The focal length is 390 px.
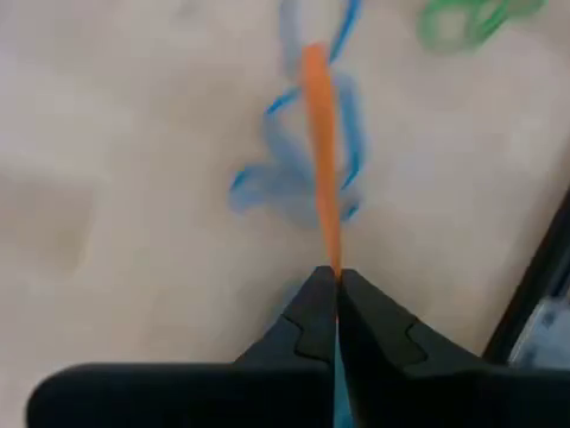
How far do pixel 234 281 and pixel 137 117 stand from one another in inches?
4.09

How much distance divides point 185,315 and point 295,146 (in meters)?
0.117

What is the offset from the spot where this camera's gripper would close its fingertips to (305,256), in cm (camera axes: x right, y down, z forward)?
(-0.3, 0.6, 12.4)

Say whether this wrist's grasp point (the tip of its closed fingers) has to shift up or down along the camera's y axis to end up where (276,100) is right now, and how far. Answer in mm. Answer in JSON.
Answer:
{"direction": "up", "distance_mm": 79}

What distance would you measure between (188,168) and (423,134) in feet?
0.447

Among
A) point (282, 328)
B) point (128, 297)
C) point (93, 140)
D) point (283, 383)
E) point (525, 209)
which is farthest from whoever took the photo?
point (525, 209)

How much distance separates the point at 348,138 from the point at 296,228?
0.197 ft

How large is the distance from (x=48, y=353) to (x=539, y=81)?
33.1cm

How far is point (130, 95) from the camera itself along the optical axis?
19.2 cm

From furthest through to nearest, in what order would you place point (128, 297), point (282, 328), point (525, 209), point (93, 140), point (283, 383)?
point (525, 209)
point (128, 297)
point (93, 140)
point (282, 328)
point (283, 383)

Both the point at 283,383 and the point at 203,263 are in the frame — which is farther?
the point at 203,263

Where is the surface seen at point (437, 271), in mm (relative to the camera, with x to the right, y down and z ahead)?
(102, 39, 252)

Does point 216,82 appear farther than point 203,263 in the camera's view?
No

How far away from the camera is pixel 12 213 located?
0.646 ft

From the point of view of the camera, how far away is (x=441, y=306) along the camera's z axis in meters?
0.260

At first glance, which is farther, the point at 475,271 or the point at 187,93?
the point at 475,271

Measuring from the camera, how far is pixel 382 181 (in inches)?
8.96

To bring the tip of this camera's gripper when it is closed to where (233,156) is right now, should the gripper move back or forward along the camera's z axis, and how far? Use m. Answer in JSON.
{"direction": "forward", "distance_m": 0.100}

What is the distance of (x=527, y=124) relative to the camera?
234 millimetres

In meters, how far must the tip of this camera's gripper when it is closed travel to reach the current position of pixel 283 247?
0.121

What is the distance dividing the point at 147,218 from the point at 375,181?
0.131 meters

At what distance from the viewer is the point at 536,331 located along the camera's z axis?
25.2cm

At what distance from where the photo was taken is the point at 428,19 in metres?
0.205

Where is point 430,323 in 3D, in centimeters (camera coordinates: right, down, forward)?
(10.2, 7.7, 26.3)

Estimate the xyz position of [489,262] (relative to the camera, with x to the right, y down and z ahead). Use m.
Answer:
(0.142, 0.033, 0.257)

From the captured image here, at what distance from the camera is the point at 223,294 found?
0.229 m

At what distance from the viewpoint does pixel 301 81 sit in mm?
204
